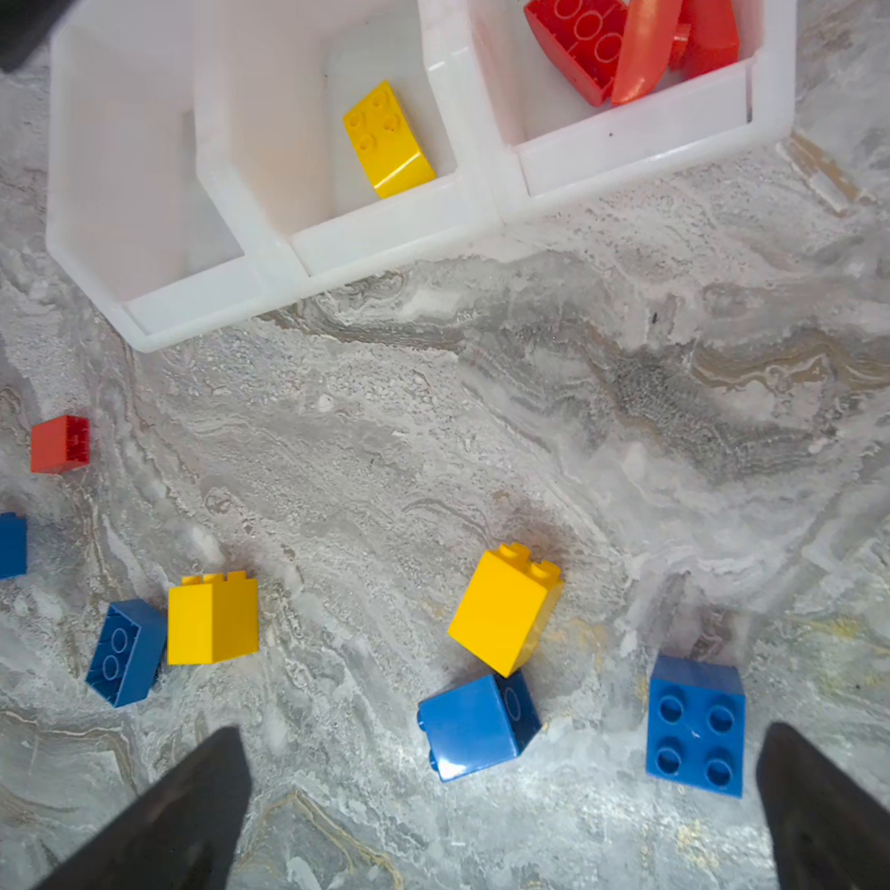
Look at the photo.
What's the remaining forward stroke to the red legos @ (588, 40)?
Around 0.234 m to go.

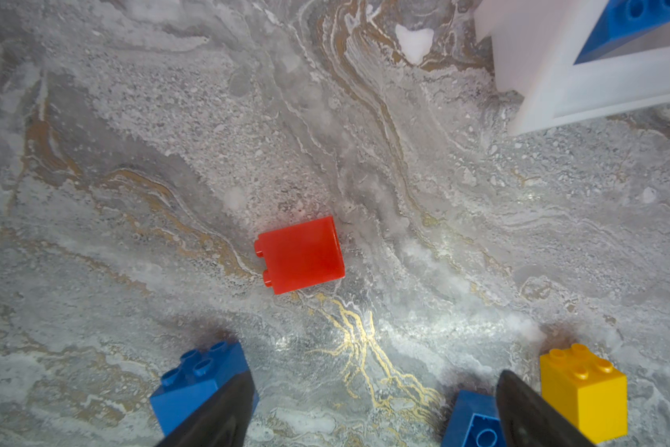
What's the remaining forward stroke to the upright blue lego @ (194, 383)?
Around 0.025 m to go.

